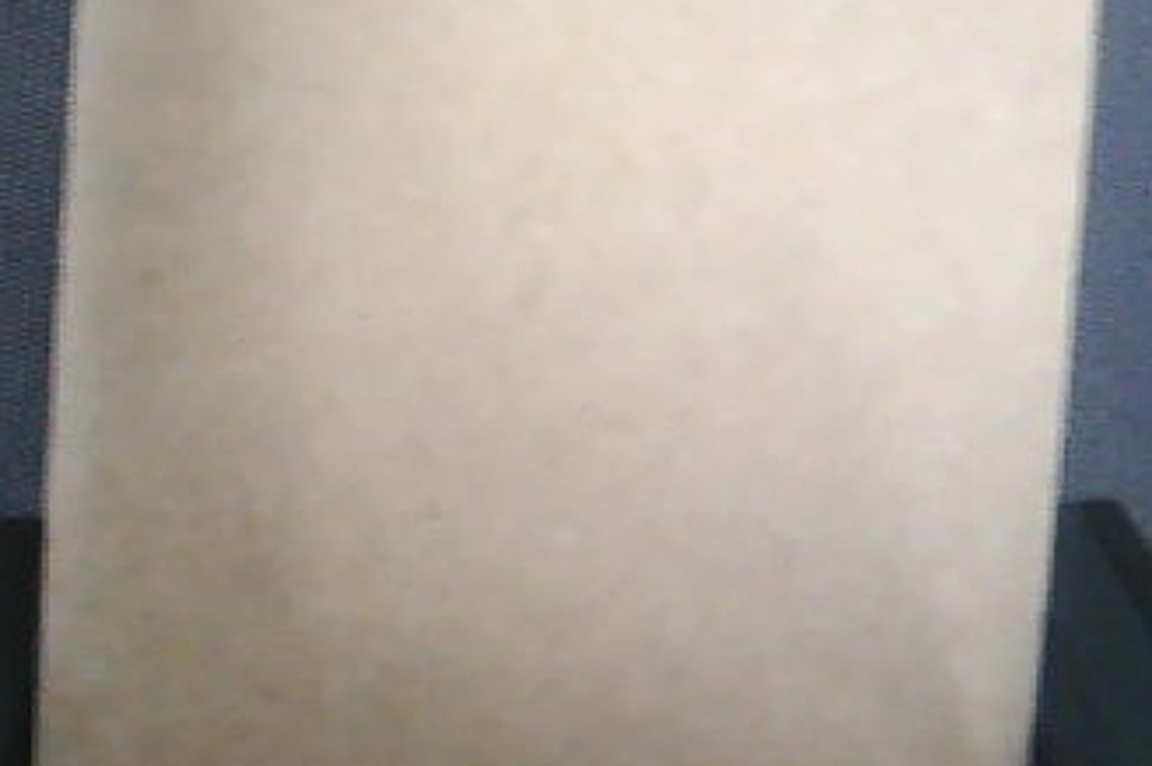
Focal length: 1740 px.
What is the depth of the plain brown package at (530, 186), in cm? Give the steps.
Real size ≈ 4.9 cm
Endpoints: (72, 160), (1072, 218)
Size in pixels = √((1072 - 72)² + (218 - 160)²) = 1002 px
Distance = focal length · real size / size in pixels = 1740 · 4.9 / 1002 = 8.5 cm
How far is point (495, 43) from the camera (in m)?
0.085
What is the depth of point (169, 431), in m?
0.084
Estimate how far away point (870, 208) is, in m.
0.085
